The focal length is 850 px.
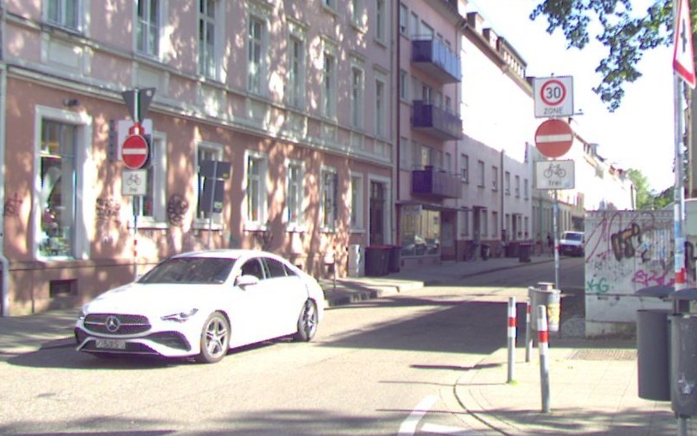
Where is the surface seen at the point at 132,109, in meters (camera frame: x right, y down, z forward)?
(-4.62, -2.25, 18.39)

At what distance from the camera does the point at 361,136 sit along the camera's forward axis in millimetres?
30850

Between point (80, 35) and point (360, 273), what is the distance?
15113mm

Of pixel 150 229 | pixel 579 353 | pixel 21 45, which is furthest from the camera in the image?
pixel 150 229

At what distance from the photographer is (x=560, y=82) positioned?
12.5 m

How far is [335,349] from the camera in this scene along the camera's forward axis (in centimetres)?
1260

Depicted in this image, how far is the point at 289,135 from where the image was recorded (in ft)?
83.7

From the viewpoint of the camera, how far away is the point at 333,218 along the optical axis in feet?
77.3

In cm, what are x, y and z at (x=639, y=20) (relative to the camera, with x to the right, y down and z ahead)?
(962, -635, 2773)

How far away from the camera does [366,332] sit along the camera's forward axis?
1500 centimetres

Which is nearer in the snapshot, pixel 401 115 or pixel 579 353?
pixel 579 353

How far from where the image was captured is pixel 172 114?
64.1 ft

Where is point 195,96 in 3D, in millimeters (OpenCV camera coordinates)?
(-3677, -2859, 20627)

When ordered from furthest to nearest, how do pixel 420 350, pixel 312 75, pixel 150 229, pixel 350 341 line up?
pixel 312 75
pixel 150 229
pixel 350 341
pixel 420 350

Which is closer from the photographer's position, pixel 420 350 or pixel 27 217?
pixel 420 350

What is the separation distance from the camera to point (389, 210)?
33.8 metres

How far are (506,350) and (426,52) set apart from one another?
2648 centimetres

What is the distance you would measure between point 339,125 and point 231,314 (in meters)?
18.5

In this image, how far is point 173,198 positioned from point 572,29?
14795mm

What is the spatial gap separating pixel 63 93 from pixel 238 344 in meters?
7.45

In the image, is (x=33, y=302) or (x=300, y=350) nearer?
(x=300, y=350)

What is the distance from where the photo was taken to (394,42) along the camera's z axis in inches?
1370

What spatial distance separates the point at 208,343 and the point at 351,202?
20063mm
